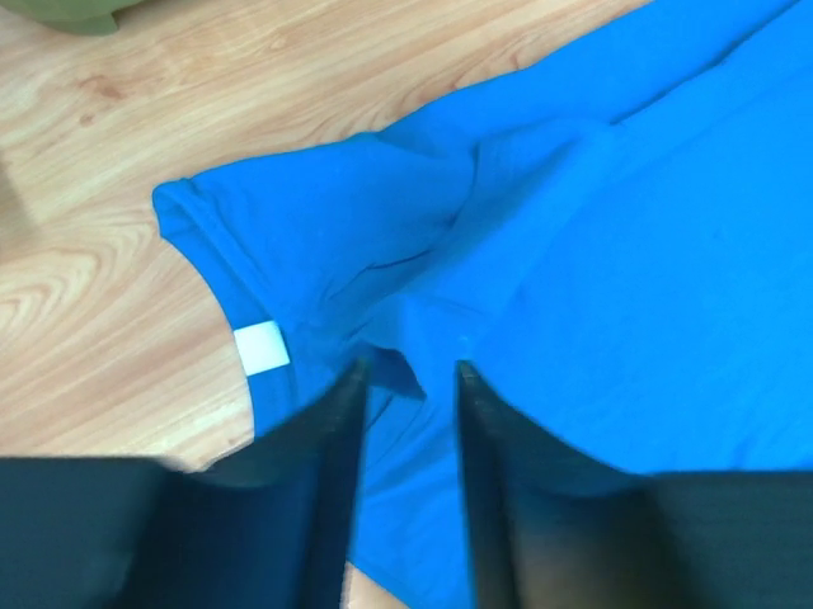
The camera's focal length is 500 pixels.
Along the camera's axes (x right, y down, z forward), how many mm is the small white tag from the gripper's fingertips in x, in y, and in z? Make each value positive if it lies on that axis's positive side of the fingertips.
(-84, 0, 125)

